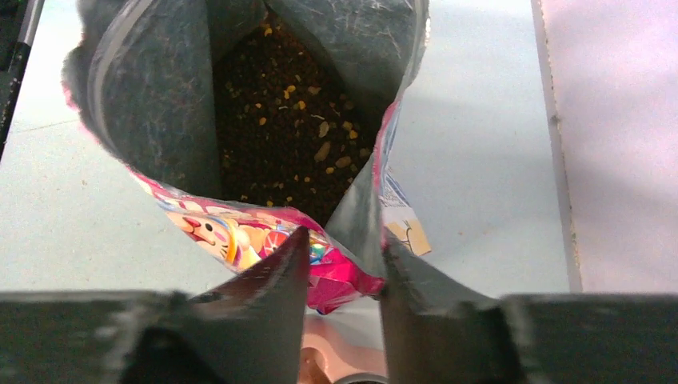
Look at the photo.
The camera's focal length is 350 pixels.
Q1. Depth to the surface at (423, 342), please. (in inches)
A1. 2.4

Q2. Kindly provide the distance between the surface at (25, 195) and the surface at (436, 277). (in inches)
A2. 19.1

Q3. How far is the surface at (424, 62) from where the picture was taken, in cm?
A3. 50.4

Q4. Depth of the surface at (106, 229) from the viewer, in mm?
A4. 391

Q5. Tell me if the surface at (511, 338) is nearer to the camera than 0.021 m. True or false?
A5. false

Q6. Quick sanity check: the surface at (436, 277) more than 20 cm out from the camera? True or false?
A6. false

